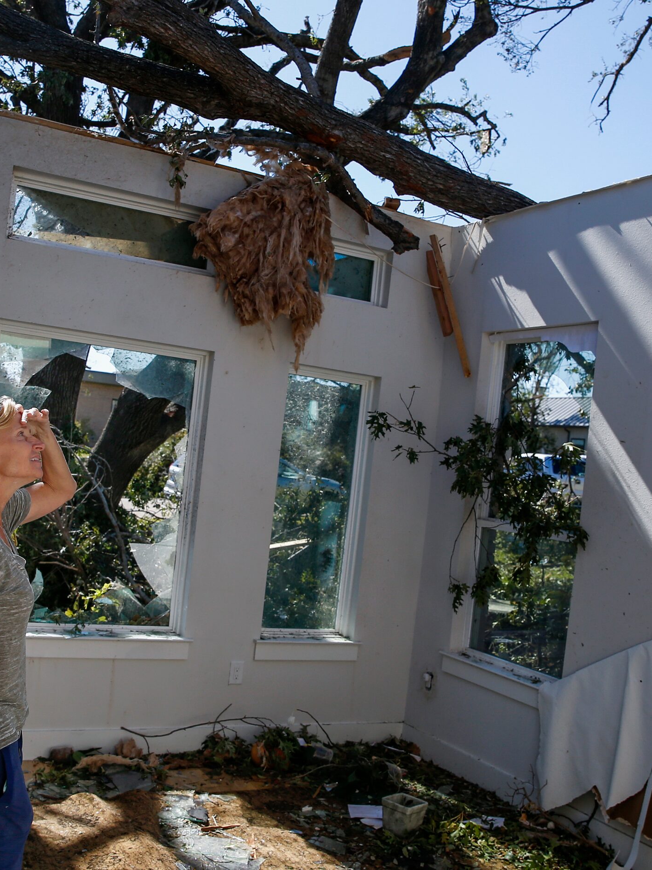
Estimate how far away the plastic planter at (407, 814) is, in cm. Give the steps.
Edge pixels: (381, 804), (427, 804)
Physical span ≈ 21.1 cm
Span in pixels = 427 − 381 = 46 px
Focal length ≈ 890 px
Depth = focal length × physical span ÷ span in pixels = 890 × 21.1 ÷ 46 = 408.2 cm
